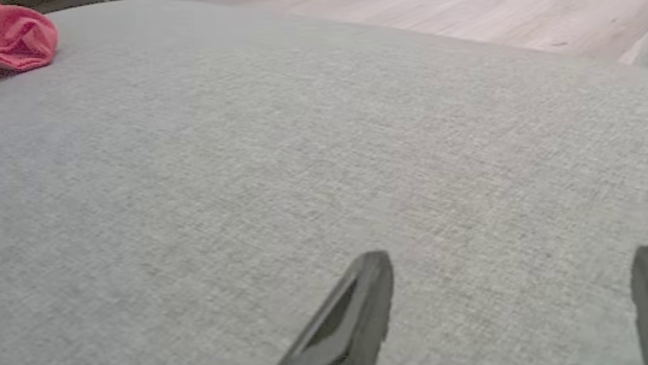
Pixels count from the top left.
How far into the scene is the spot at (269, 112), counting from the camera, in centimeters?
24.9 cm
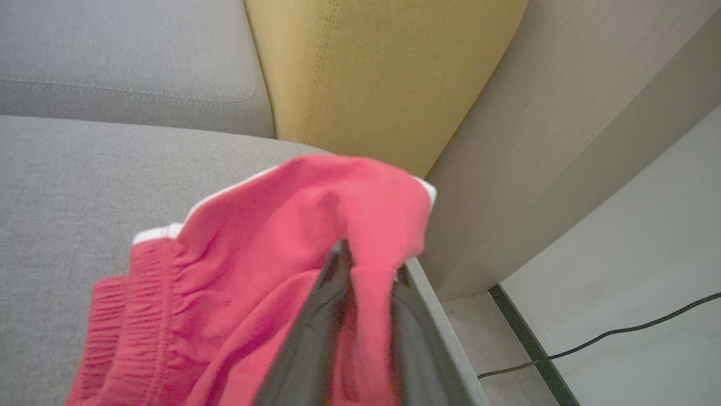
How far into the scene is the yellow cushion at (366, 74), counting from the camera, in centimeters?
36.0 cm
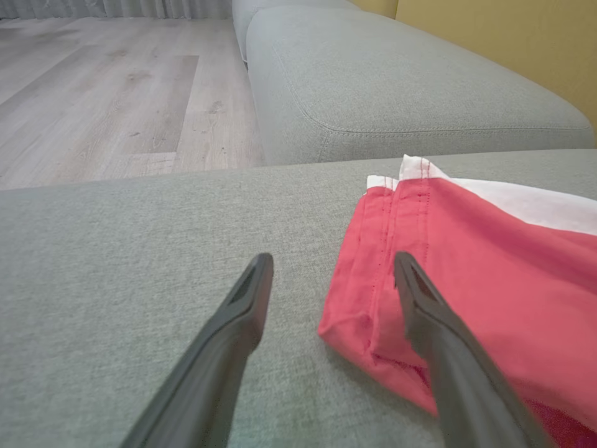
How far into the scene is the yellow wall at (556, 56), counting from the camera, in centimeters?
58.8 cm
